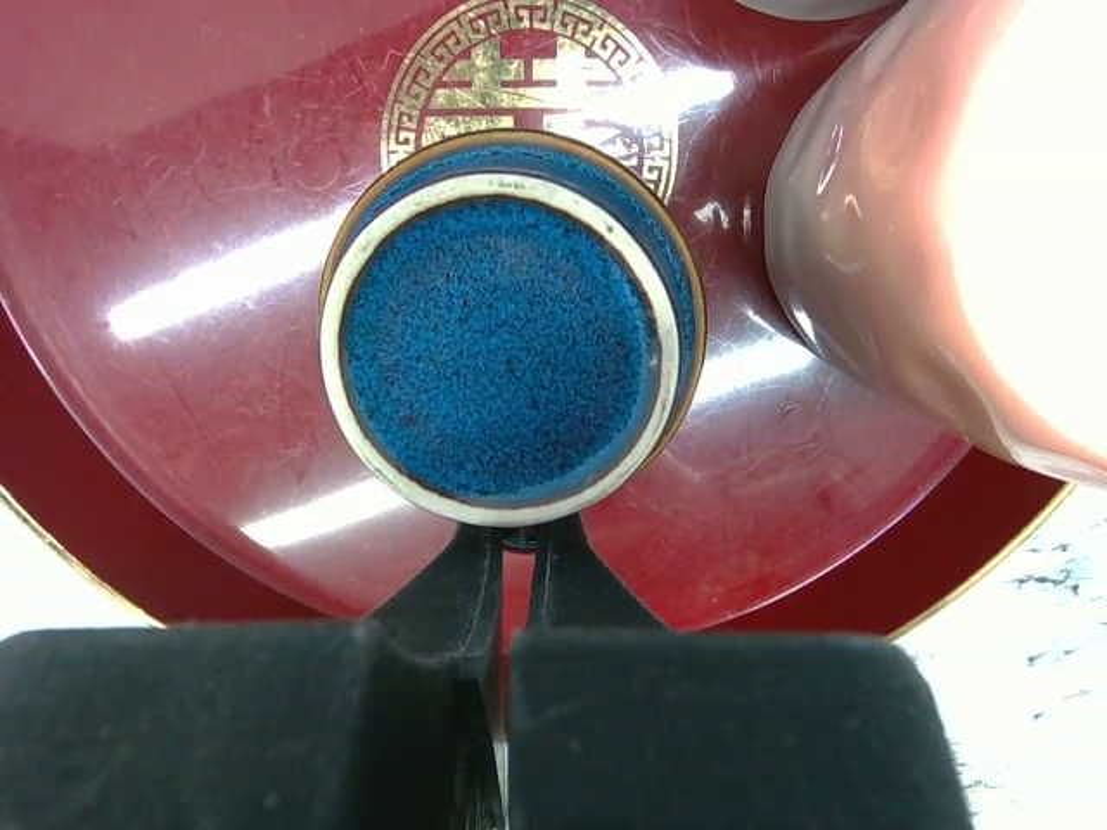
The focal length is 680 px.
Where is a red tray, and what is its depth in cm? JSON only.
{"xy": [191, 151], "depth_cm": 16.1}
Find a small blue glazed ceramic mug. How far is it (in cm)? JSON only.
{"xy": [512, 329], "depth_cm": 9.8}
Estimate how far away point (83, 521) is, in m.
0.173
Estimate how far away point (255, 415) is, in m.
0.181
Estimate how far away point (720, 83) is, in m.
0.156
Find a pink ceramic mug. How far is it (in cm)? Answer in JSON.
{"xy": [936, 211], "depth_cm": 8.0}
